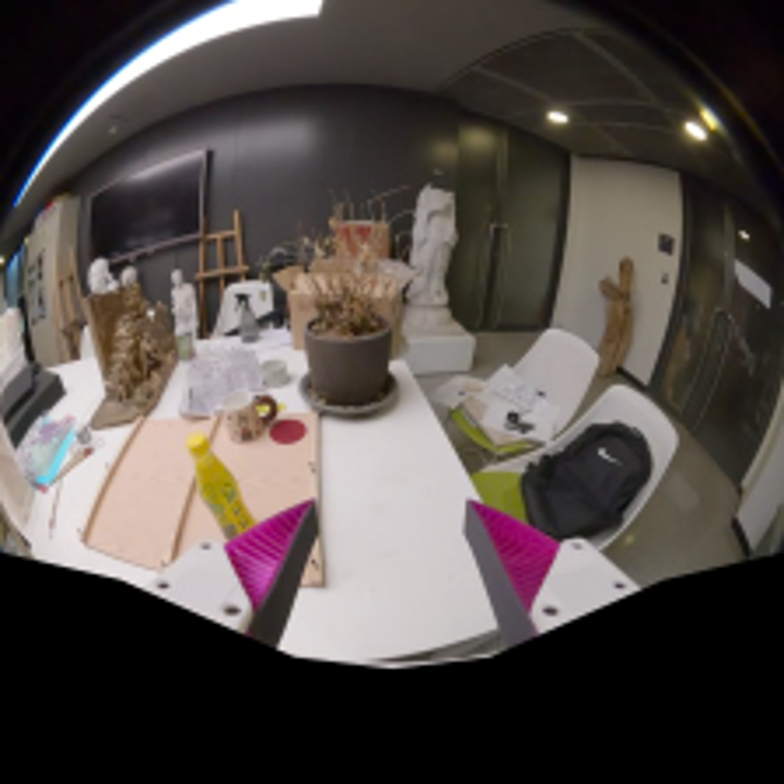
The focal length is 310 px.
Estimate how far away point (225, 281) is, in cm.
235.8
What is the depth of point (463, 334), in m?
2.550
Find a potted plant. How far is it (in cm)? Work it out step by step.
Pixel: (348, 348)
Edges: (306, 339), (390, 339)
Size in pixels = 390 − 306 = 84 px
Physical size ≈ 20.1 cm
Depth = focal length × physical size / size in pixels = 310 × 20.1 / 84 = 74.2 cm
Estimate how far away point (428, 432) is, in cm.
74.5
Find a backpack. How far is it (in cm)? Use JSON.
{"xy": [586, 488], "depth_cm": 75.6}
